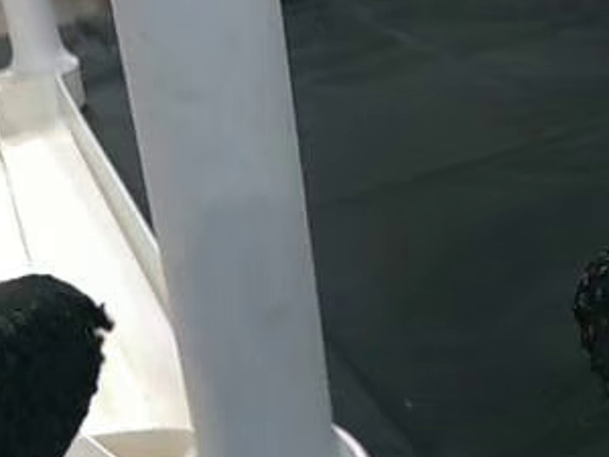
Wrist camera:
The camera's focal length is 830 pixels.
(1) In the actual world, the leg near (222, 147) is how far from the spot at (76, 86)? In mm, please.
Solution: 517 millimeters
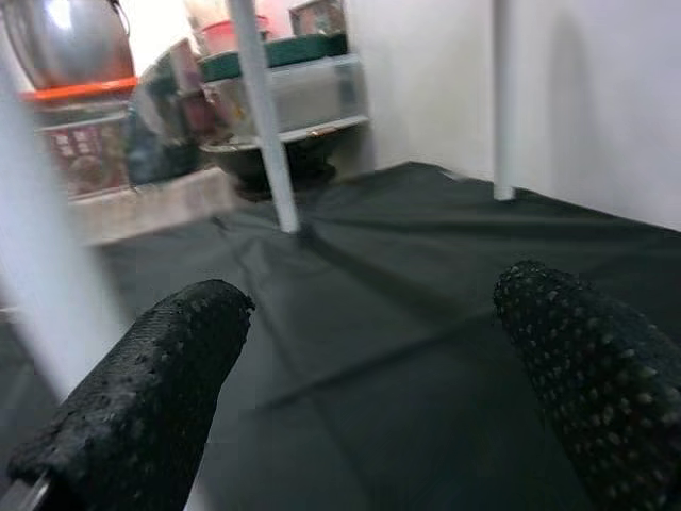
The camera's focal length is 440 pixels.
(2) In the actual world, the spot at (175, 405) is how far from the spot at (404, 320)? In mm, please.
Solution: 359 millimeters
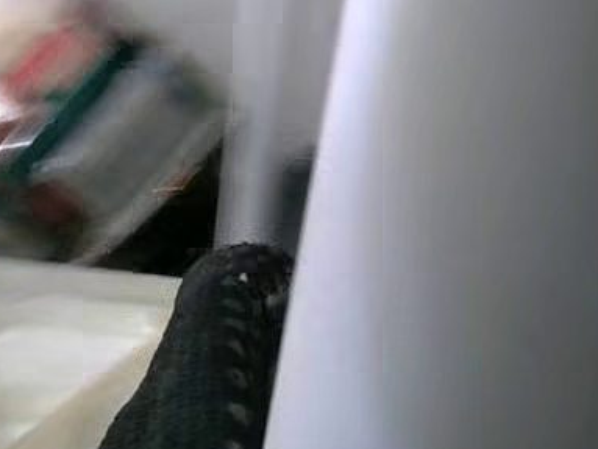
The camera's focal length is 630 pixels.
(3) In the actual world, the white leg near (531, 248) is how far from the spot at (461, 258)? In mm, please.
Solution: 7 millimeters
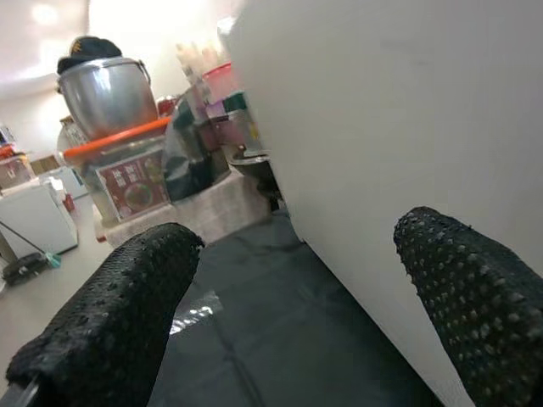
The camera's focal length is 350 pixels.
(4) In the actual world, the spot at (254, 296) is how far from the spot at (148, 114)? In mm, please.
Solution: 950 millimeters
